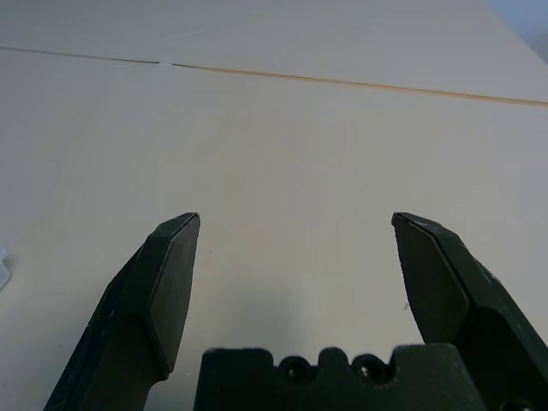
How distant is the surface at (327, 285) from the surface at (43, 132)? Reply in plain English. Answer: Best guess: 333 mm.
How distant is the surface at (157, 372) from the surface at (377, 58)? Reply in plain English. Answer: Best guess: 565 mm.
How distant is the surface at (66, 205) from the surface at (370, 294)? Reply in plain English. Answer: Best guess: 241 mm.
Depth estimate for the surface at (370, 294), please. Reply in plain English. Answer: I'd estimate 214 mm.
How far off is the surface at (157, 372) from whoever took this picture? Reply in plain English. Answer: The depth is 88 mm.
What's the camera's distance to the surface at (66, 205)? Reply in plain English. Answer: About 270 mm from the camera.
